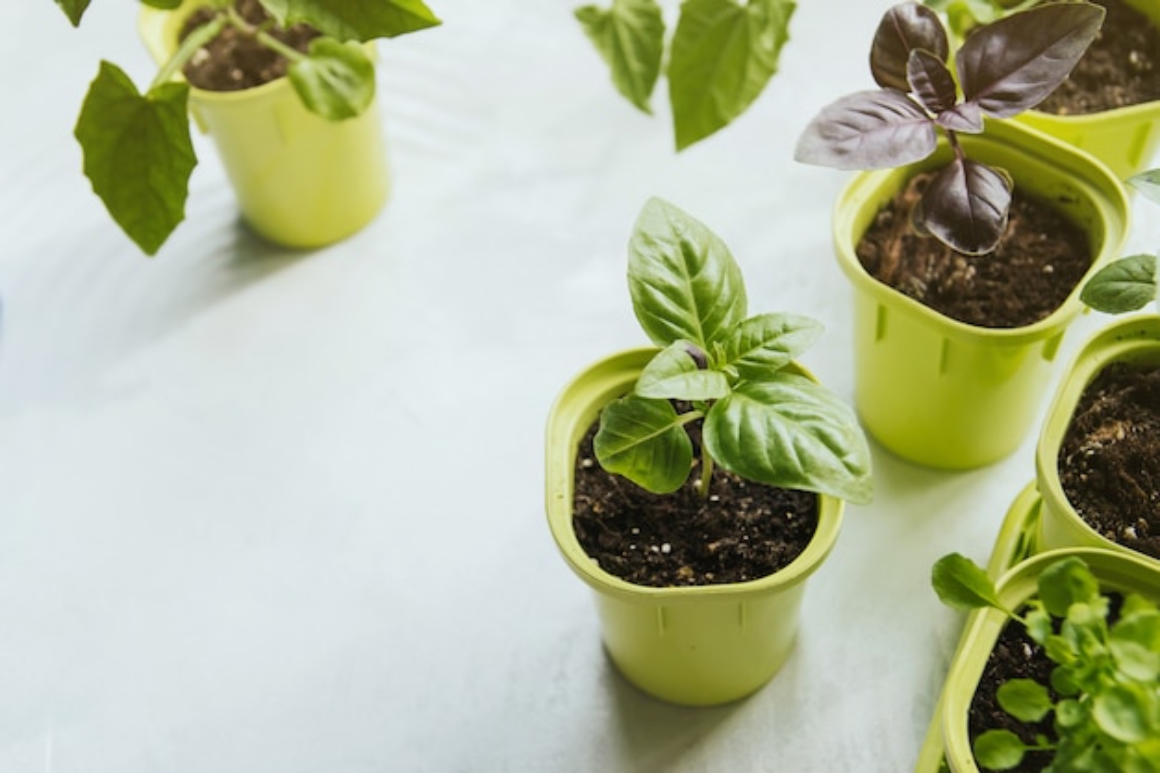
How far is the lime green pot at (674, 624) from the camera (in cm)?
58.8
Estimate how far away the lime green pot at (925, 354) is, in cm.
63.5
